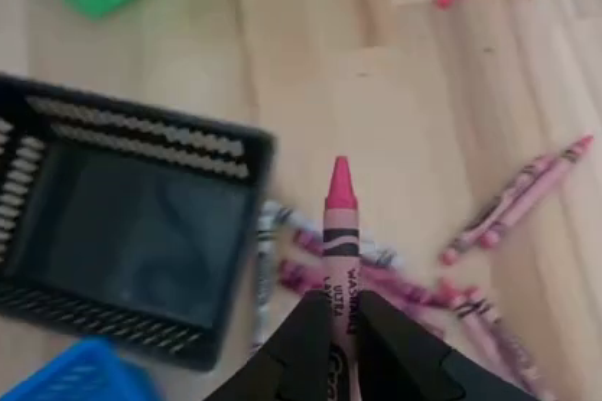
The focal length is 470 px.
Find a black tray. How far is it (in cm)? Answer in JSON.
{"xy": [84, 232], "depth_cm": 26.7}
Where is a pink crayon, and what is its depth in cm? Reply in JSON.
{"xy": [341, 208], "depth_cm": 10.4}
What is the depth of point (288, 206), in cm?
26.7
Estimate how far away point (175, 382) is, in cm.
24.8
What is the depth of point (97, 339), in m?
0.200
